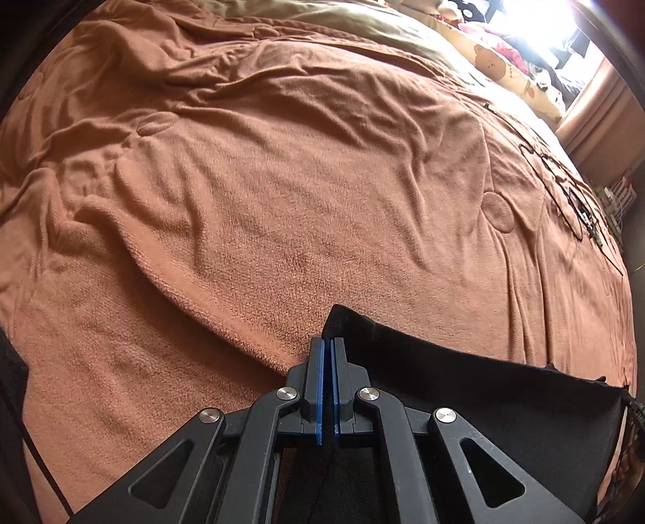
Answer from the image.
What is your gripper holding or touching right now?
Apparently a piece of black fabric
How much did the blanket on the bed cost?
Can't tell from the photo
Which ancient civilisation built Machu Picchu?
The Inca
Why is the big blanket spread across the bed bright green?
It isn't green; it's brownish-orange
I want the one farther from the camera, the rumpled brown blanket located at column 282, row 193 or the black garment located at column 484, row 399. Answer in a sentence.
Between the rumpled brown blanket located at column 282, row 193 and the black garment located at column 484, row 399, the more distant from the lens is the rumpled brown blanket.
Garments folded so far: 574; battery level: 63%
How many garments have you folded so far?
You said I have folded 574 garments so far.
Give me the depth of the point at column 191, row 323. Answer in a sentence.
The scene depth at the point at column 191, row 323 is 116 mm.
